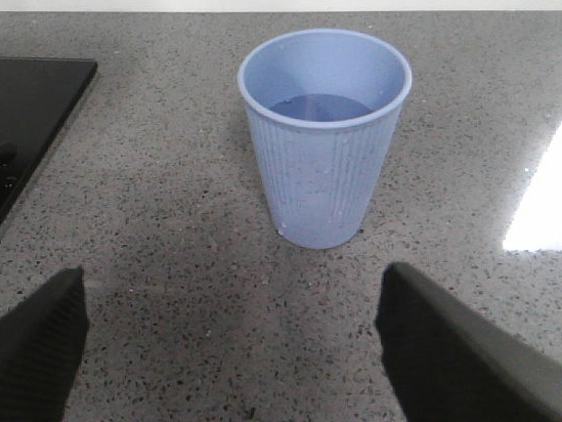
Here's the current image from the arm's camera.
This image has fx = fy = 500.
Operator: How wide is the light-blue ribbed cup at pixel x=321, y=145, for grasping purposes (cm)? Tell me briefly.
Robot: The light-blue ribbed cup at pixel x=321, y=145 measures 7.2 centimeters across.
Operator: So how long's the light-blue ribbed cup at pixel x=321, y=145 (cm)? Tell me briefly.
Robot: The real-world length of the light-blue ribbed cup at pixel x=321, y=145 comes to approximately 11.3 centimeters.
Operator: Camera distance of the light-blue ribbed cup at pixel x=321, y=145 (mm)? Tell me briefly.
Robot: The distance between the lens and the light-blue ribbed cup at pixel x=321, y=145 is 222 millimeters.
